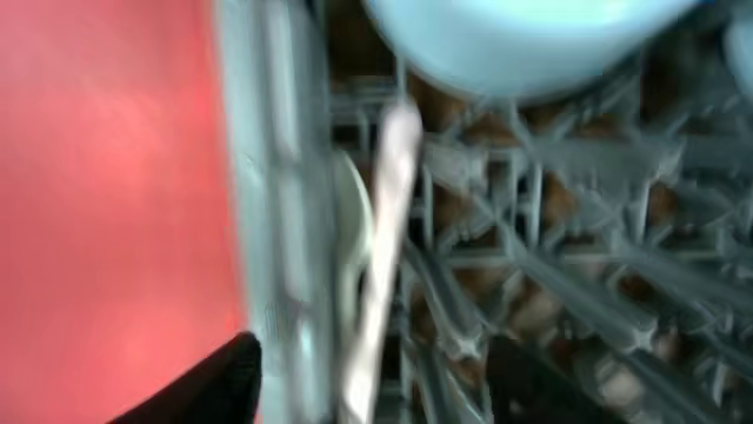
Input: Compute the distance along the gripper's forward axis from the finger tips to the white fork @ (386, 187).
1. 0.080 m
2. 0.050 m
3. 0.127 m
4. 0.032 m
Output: 1. 0.080 m
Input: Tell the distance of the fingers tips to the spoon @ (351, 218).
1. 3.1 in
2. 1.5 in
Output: 1. 3.1 in
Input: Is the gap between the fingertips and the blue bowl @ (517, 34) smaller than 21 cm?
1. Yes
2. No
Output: 1. Yes
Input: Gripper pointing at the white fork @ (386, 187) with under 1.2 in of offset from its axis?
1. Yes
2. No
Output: 1. Yes
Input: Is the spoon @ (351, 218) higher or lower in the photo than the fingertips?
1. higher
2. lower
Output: 1. higher
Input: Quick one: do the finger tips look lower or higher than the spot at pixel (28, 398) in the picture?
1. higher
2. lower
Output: 1. higher
